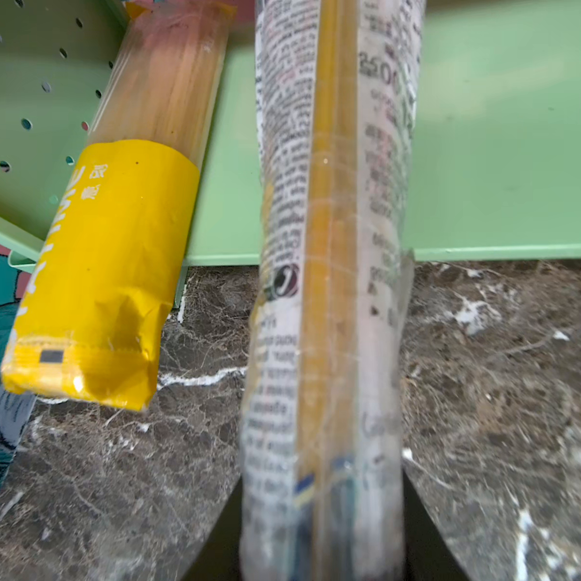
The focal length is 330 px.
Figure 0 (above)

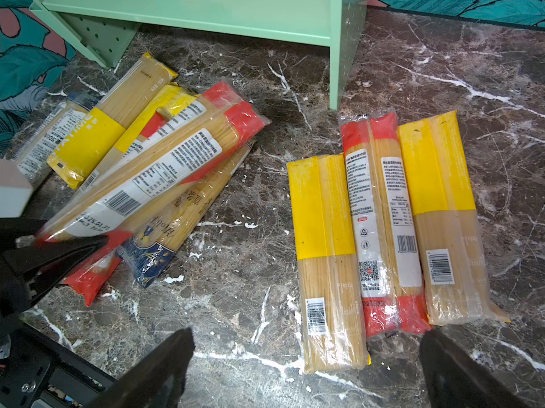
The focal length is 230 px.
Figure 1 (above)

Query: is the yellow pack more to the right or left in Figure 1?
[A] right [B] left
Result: A
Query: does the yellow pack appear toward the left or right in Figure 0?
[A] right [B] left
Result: B
